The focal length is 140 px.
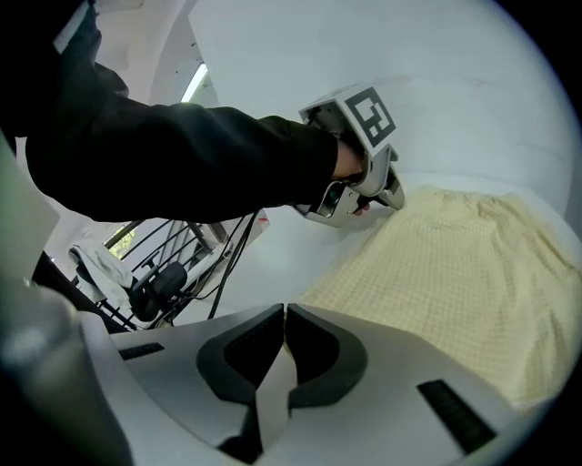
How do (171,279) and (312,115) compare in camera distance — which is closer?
(312,115)

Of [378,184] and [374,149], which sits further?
[378,184]

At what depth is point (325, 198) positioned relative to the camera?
16.2 centimetres

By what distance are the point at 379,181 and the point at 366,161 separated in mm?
27

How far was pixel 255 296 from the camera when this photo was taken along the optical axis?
199mm

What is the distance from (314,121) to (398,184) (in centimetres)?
13.9

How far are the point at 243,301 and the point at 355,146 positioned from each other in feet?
0.84

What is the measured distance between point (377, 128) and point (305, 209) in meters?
0.12

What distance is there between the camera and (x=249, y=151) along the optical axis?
0.09m

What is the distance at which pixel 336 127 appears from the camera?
0.12 meters

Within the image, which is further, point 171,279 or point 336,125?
point 171,279

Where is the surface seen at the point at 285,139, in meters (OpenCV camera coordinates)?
(-0.004, -0.080, 0.101)

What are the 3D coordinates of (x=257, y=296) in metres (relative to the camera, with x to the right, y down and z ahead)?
(-0.052, 0.095, 0.198)

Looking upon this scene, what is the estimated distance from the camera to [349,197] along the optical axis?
6.20 inches

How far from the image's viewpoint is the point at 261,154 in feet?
0.32

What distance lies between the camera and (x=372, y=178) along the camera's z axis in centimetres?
12.4

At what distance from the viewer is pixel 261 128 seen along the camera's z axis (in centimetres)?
9.1
